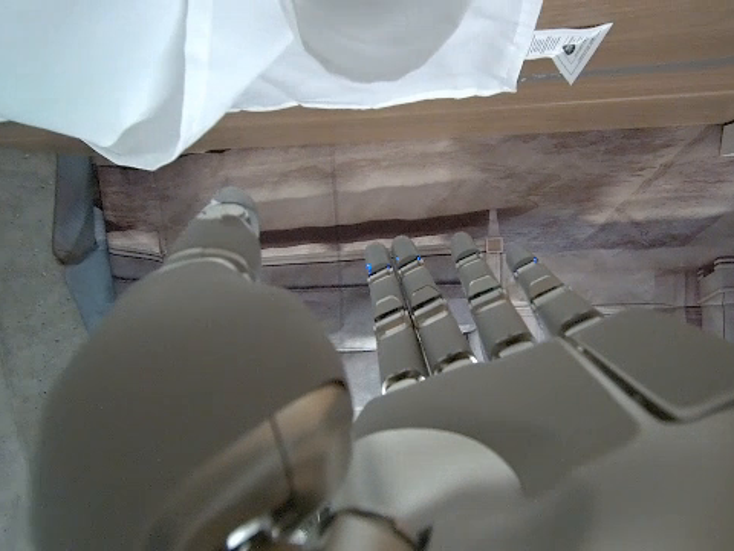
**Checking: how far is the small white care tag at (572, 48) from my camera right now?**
~26.4 cm

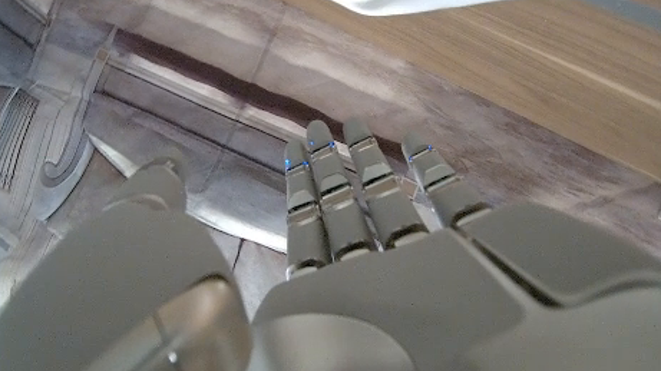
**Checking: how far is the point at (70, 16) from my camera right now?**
~59.7 cm

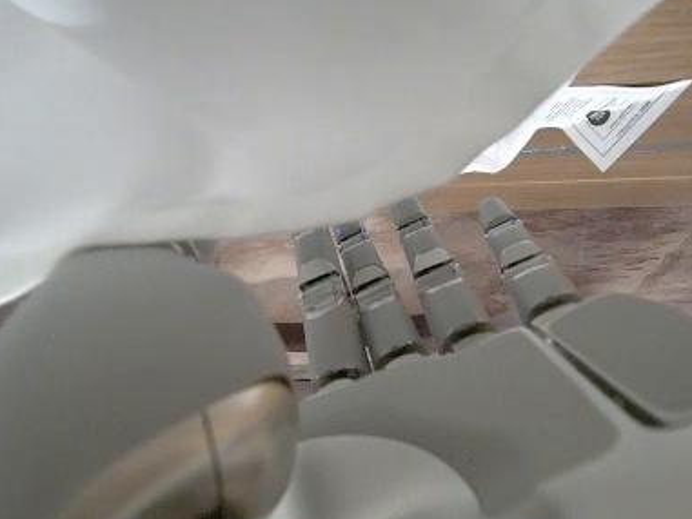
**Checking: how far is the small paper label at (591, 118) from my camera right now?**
~20.5 cm

